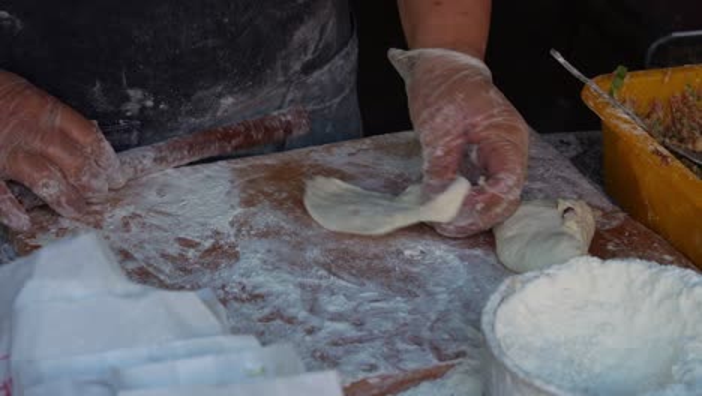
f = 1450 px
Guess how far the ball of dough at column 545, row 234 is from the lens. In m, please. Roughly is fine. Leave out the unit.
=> 1.27
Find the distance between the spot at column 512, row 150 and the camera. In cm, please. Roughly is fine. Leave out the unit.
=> 133
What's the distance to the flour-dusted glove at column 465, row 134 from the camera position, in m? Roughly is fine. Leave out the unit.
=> 1.36
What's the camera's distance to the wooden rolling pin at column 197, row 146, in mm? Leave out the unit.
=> 1437
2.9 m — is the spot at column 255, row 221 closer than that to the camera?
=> yes
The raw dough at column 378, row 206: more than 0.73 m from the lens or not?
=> yes
